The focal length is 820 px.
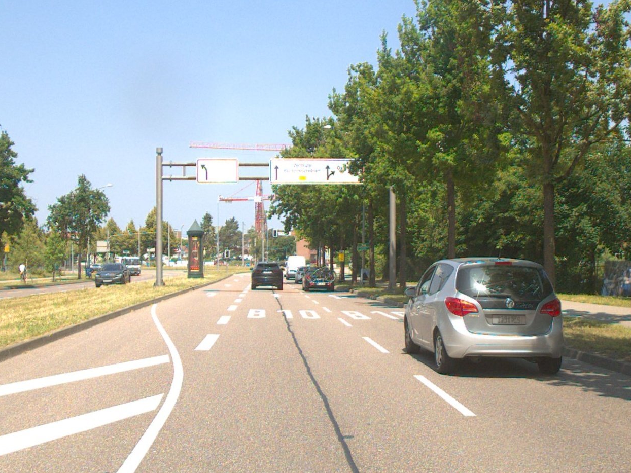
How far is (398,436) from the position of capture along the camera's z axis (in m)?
7.19

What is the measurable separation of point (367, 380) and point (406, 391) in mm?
988

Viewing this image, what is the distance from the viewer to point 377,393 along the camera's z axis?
968 cm

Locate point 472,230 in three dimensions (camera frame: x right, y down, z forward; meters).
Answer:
(9.43, -0.32, 49.43)

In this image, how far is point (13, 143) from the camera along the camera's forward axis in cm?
5769

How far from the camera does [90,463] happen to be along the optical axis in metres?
6.12

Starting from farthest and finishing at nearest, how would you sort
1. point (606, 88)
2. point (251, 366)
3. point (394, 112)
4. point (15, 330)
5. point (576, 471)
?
point (394, 112) > point (606, 88) > point (15, 330) > point (251, 366) > point (576, 471)

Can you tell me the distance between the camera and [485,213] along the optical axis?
48.2 metres

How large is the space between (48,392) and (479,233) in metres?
45.7

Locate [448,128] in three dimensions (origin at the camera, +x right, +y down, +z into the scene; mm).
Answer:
(4361, -3388, 27069)

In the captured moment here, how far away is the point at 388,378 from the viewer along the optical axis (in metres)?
11.0

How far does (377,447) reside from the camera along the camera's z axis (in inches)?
269

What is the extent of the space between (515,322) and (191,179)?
34006 millimetres

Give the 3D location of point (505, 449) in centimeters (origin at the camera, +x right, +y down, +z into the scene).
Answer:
(157, 167, 673)

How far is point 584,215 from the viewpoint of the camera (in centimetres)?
4106

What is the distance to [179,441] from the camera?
6.92 m

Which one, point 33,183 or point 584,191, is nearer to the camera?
point 584,191

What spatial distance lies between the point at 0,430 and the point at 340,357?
6989mm

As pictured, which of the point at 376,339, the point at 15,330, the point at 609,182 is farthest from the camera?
the point at 609,182

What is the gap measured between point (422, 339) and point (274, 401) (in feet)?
15.7

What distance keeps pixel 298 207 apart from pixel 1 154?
81.9 ft

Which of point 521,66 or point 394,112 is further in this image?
point 394,112

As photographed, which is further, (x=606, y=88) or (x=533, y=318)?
(x=606, y=88)
